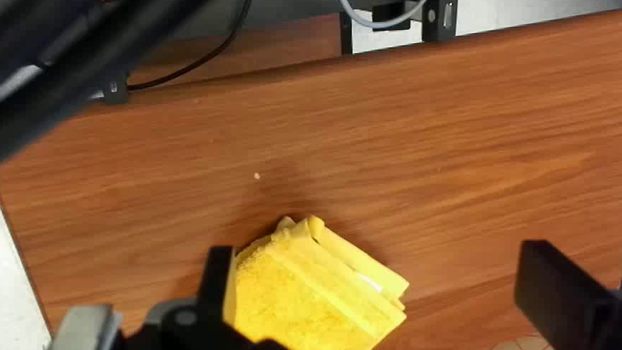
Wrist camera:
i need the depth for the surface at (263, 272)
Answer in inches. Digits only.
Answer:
17.1
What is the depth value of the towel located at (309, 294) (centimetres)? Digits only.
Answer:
45.8
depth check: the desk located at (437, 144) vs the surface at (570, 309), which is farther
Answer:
desk located at (437, 144)
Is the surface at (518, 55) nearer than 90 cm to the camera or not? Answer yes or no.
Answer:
yes
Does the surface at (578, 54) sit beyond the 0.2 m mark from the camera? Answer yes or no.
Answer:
yes
